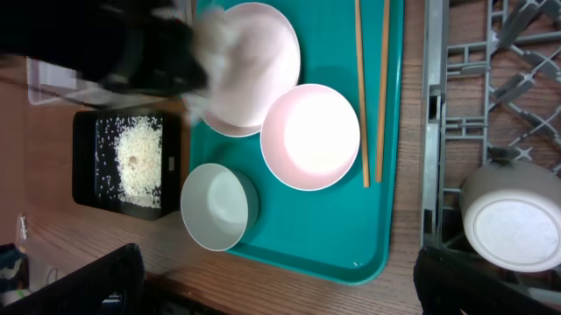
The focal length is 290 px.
Question: Compute the distance from the fingertips to the white cup near (504,229).
Answer: 17.6 cm.

